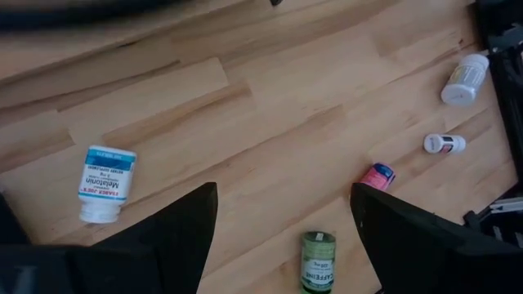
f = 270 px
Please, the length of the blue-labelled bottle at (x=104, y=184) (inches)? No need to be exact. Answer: ~3 in.
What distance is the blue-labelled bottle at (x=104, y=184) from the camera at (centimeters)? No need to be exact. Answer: ~29 cm.
